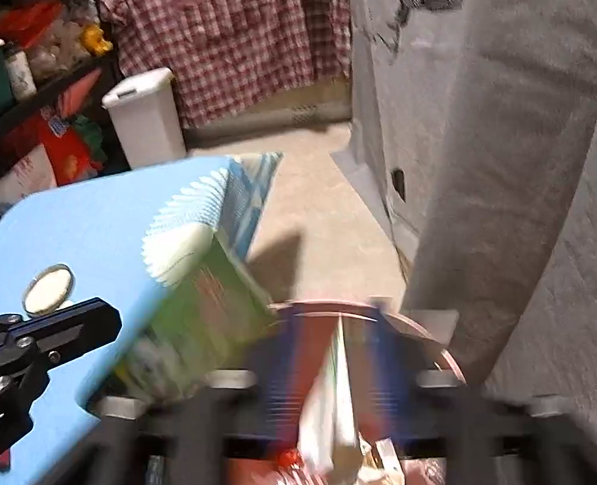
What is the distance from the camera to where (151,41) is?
1.019 metres

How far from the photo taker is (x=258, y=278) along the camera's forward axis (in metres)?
0.777

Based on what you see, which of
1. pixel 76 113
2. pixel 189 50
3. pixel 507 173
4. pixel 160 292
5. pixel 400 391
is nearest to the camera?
pixel 400 391

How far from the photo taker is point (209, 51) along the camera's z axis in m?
1.061

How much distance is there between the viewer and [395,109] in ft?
1.626

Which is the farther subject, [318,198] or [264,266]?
[318,198]

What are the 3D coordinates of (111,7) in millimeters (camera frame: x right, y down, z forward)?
(-634, -742, 886)

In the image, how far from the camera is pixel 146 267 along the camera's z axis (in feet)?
1.199

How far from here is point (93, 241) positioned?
419mm

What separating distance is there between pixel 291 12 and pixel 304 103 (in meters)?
0.363

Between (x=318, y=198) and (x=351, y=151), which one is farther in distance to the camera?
(x=351, y=151)

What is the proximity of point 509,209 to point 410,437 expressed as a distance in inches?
9.23

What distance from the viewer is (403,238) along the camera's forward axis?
2.059ft

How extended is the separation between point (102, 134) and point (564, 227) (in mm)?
1324

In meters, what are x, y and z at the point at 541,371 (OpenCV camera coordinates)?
(0.191, 0.108, 0.231)

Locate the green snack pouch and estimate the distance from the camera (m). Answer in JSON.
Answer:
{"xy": [196, 339], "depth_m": 0.335}

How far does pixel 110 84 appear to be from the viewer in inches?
41.68

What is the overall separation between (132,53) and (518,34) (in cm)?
123.9
